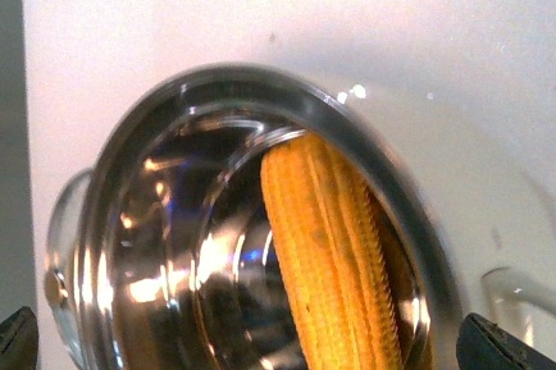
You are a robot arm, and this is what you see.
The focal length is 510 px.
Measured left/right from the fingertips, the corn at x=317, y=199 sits 4.6 centimeters to the right.
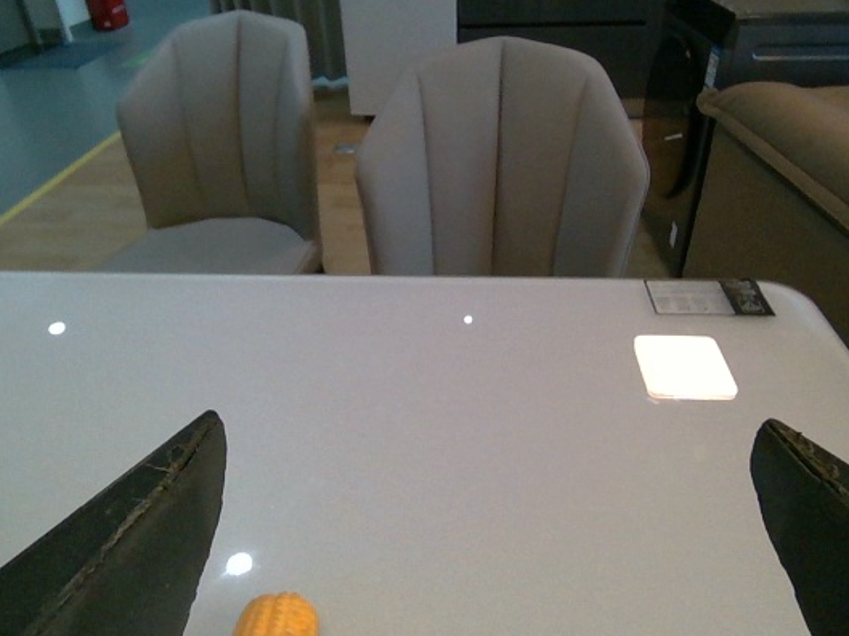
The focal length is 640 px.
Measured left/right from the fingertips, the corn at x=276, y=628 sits 10.2 centimeters to the left.
